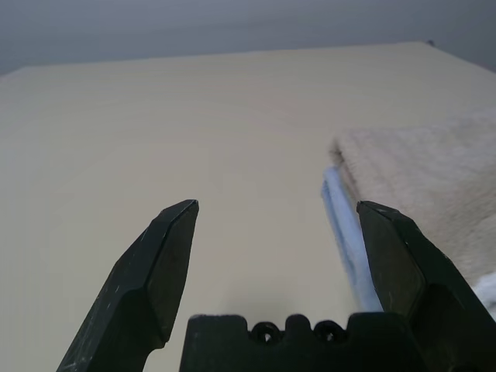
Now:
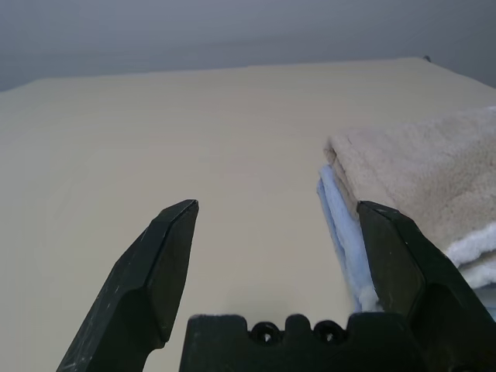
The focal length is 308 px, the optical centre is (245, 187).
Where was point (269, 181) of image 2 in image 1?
[276, 177]
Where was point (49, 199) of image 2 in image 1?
[46, 199]
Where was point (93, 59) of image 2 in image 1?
[87, 43]
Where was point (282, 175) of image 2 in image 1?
[290, 170]
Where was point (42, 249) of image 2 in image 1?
[40, 255]
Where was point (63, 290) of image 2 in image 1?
[64, 302]
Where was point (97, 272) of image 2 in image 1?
[99, 282]
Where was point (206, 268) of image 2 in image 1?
[214, 277]
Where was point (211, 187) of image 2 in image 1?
[216, 184]
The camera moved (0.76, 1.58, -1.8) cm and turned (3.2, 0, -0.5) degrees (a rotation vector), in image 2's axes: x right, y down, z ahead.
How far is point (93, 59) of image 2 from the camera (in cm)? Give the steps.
In image 1: (87, 43)
Lens distortion: small
Corrected for the turn = (87, 43) rotated by (-3.2, 0, 0.5) degrees = (92, 62)
Parallax in y = 62 - 59 = 3 px, too small to triangulate
Estimated depth ≈ 87.6 cm
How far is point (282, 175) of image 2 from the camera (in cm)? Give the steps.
In image 1: (290, 170)
Lens distortion: small
Corrected for the turn = (290, 170) rotated by (-3.2, 0, 0.5) degrees = (290, 188)
Parallax in y = 188 - 175 = 13 px
Pixels from centre = 188 - 187 = 1 px
Depth = (focal length * move down - pixels from centre * move ahead) / parallax = (308 * 1.58 - 1 * (-1.8)) / 13 = (486.64 - (-1.8)) / 13 = 488.44 / 13 = 37.6 cm
